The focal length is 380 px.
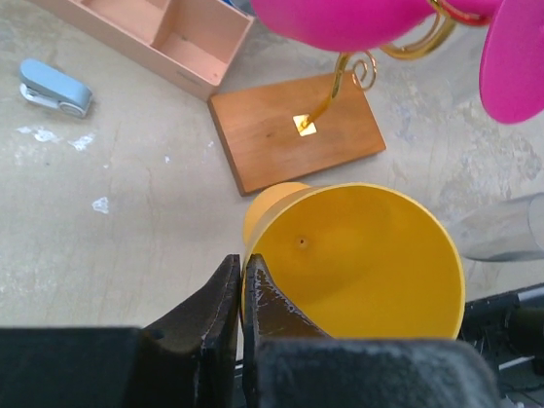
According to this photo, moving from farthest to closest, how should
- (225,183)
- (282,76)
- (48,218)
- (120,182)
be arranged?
(282,76)
(225,183)
(120,182)
(48,218)

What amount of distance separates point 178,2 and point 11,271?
0.318 metres

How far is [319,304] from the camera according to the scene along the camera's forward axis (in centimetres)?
19.8

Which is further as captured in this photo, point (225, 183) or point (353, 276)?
point (225, 183)

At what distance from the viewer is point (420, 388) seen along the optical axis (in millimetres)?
32

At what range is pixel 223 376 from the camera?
7.6 cm

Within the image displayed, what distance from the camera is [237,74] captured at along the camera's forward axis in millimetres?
474

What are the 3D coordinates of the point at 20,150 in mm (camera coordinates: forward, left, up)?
(368, 250, 53)

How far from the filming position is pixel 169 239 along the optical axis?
40.2 centimetres

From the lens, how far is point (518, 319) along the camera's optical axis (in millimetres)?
512

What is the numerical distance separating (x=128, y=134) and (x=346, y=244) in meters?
0.306

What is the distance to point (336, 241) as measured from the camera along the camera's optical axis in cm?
19.9

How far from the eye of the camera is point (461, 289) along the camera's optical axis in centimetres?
13.6

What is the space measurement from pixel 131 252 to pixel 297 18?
284 millimetres

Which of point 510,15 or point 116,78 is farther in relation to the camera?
point 116,78

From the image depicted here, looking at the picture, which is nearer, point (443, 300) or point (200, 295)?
point (200, 295)

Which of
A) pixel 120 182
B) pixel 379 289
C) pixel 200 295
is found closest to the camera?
pixel 200 295

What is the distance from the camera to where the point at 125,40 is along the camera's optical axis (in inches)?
15.78

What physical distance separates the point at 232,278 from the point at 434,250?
8.1 centimetres

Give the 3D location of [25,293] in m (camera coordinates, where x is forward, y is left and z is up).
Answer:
(0.345, 0.228, -0.083)

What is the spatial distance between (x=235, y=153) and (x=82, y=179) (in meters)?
0.163

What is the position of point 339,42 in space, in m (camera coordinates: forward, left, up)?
(0.201, -0.036, 0.086)

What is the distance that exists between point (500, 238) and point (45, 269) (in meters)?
0.413
